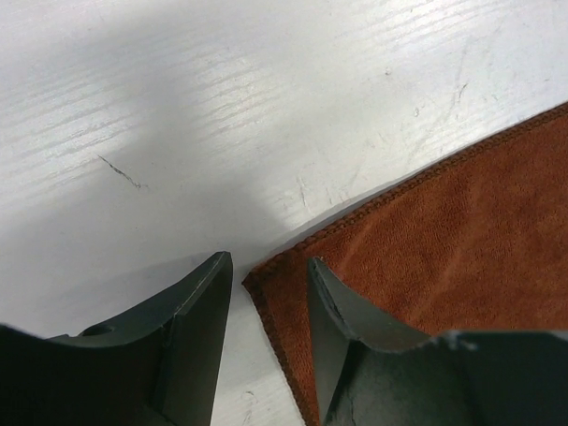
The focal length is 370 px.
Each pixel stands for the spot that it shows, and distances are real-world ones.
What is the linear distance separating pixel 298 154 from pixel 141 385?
10.8cm

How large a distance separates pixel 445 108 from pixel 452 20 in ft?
0.12

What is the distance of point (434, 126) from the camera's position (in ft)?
0.54

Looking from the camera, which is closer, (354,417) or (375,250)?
(354,417)

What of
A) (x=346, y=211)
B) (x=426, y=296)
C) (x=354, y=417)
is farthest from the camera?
(x=426, y=296)

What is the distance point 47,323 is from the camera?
0.14 metres

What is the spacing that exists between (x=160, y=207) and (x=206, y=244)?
0.91 inches

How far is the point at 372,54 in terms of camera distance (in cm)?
14.7

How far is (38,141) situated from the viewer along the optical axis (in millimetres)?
121

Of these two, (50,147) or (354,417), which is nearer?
(354,417)

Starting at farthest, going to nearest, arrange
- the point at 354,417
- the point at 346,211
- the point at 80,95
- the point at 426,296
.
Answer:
the point at 426,296 > the point at 346,211 > the point at 80,95 > the point at 354,417

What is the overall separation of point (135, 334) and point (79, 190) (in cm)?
7.9

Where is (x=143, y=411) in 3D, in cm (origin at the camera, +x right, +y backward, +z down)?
(-2.5, -6.3, 3.5)

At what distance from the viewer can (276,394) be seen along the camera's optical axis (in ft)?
0.57

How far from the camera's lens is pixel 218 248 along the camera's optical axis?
0.487 ft

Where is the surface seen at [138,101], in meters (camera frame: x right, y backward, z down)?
(-0.050, -0.127, -0.038)

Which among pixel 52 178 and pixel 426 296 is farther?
pixel 426 296

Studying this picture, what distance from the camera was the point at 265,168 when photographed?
0.479 feet

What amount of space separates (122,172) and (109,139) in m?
0.01

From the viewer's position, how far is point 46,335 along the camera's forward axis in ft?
0.45

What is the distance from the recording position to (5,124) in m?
0.12

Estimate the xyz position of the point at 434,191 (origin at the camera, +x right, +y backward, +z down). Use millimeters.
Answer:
(69, -170, -10)

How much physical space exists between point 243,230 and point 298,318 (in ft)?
0.16
